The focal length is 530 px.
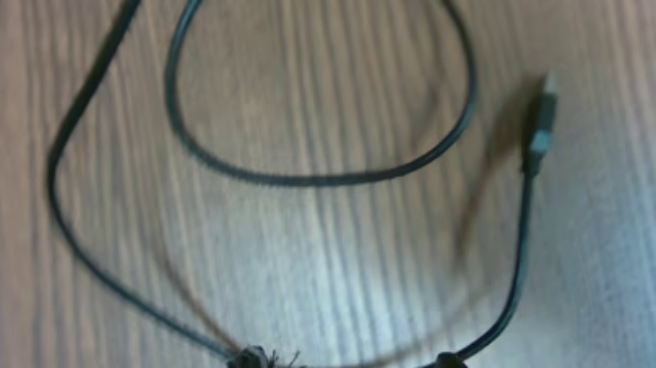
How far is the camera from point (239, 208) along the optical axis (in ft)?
0.83

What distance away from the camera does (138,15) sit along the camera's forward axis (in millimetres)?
258

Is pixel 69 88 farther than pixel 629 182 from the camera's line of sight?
Yes

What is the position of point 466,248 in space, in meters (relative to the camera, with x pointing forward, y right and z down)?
(0.238, 0.064, 0.030)

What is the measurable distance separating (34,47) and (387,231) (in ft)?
0.64

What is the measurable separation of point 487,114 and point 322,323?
123mm

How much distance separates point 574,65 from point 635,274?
9.8 centimetres

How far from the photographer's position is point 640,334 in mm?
227

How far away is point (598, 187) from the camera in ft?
0.75

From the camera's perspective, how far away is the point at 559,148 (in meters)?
0.23

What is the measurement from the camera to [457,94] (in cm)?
23.7

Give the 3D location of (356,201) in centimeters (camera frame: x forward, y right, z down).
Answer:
(24.5, 1.4, 0.8)

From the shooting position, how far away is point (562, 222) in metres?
0.23

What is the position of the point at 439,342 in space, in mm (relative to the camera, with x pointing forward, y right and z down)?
(240, 52, 73)

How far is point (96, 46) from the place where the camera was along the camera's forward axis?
0.26 meters

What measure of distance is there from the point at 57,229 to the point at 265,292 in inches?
4.24

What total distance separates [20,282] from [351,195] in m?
0.17

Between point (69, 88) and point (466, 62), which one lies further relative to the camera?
point (69, 88)

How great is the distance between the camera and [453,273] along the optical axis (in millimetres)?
239

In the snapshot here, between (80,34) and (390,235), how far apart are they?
178 millimetres

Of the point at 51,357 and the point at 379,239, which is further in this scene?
the point at 51,357
